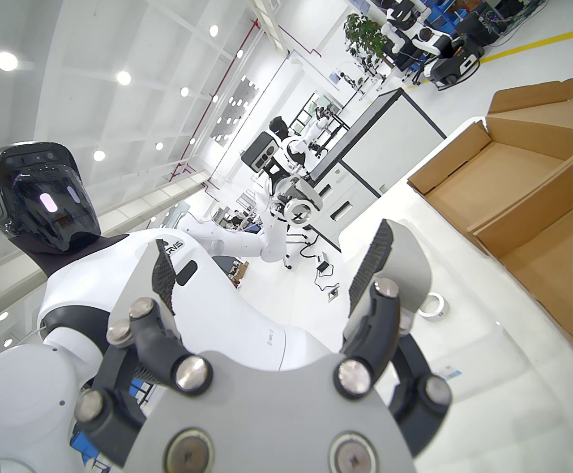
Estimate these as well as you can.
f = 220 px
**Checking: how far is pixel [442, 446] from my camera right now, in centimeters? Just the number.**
24

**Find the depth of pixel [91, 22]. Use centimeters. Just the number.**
246

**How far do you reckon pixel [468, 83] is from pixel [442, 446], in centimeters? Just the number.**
351

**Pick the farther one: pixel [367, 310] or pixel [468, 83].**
pixel [468, 83]

